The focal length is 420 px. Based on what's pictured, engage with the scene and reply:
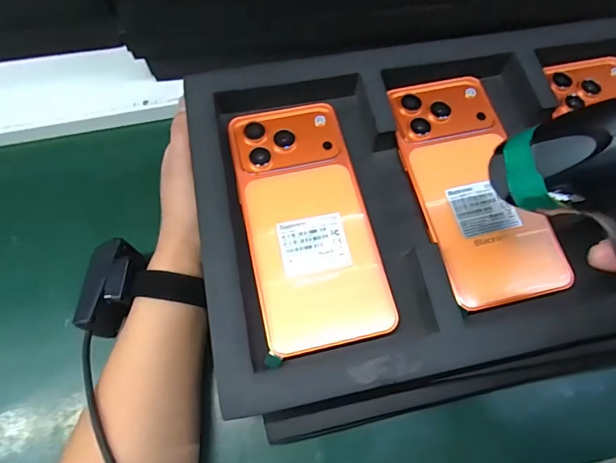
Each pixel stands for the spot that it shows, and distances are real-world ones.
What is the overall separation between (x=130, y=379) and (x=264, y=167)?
16.4 centimetres

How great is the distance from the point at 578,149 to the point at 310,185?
151 mm

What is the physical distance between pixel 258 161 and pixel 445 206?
0.413ft

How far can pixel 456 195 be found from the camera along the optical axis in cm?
27.5

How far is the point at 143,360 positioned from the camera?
0.933ft

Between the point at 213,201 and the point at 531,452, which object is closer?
the point at 213,201

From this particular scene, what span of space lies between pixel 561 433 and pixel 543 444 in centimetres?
1.6

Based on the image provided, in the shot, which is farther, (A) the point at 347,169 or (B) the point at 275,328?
(A) the point at 347,169

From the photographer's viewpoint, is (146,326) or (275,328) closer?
(275,328)

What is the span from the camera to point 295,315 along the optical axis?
245 mm

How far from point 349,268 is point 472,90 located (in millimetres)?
166

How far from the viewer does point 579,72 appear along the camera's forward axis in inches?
12.68

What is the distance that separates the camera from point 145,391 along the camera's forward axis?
27.6cm

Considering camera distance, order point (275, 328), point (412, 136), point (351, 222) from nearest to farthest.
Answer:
point (275, 328) → point (351, 222) → point (412, 136)

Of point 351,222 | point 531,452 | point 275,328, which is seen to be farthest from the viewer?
point 531,452

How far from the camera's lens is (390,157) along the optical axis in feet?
0.97

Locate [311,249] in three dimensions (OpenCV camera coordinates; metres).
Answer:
(0.002, 0.011, 0.260)

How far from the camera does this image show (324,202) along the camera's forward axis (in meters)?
0.27

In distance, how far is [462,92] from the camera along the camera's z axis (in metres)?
0.31

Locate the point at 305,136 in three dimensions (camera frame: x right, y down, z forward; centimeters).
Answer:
(-0.2, -6.5, 29.0)

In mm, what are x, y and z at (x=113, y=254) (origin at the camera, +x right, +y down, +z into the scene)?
(-147, 18, 318)

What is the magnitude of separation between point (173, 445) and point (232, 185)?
0.17 metres

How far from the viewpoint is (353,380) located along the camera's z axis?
21.9 centimetres
